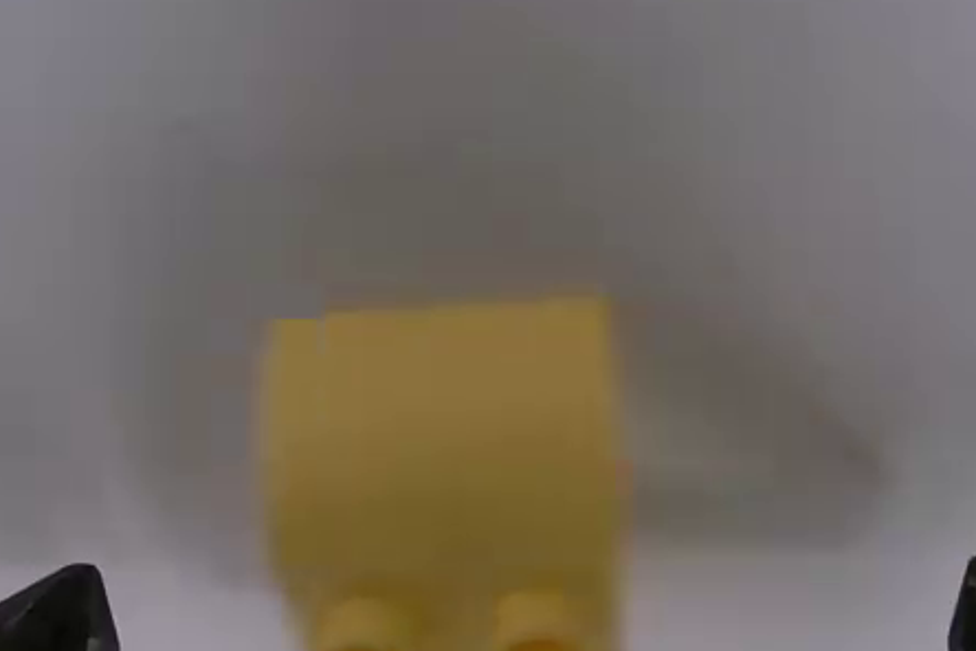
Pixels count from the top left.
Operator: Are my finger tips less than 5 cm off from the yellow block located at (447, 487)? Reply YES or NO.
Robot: YES
